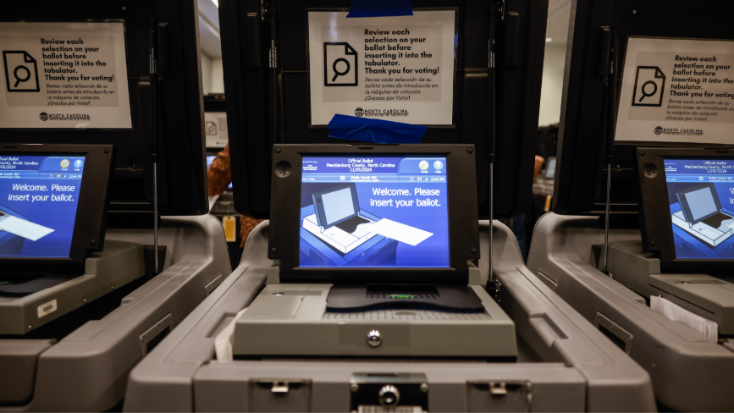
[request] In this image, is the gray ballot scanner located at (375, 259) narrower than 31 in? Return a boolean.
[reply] true
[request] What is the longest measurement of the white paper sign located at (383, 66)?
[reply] 10.8 in
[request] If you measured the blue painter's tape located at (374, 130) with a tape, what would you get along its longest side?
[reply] 7.4 in
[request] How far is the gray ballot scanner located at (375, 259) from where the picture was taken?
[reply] 28.9 in
